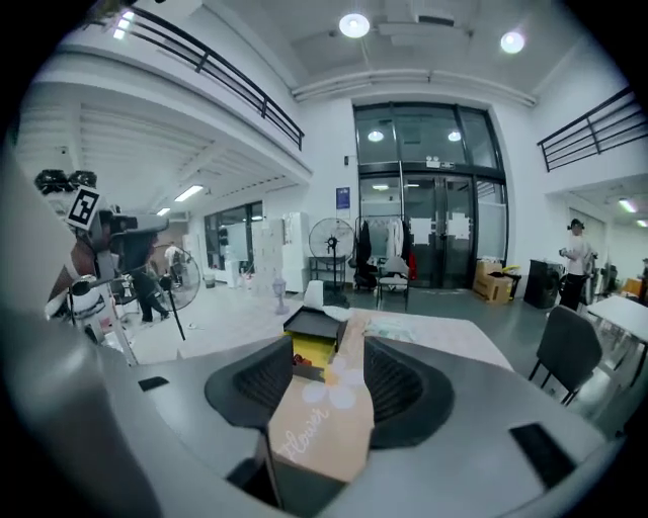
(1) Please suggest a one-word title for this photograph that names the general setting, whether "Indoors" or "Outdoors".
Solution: Indoors
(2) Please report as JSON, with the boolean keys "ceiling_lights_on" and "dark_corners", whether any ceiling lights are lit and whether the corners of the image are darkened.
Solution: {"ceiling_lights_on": true, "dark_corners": true}
(3) For this image, determine the depth of pixel [382, 157]. In m, please. Number only.
Solution: 3.08
(4) Judging by depth only, is pixel [214, 154] nearer to the viewer than the point @ [301, 359]? Return a boolean.
Solution: false
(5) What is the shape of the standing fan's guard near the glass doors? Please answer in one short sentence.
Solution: The fan's guard is round.
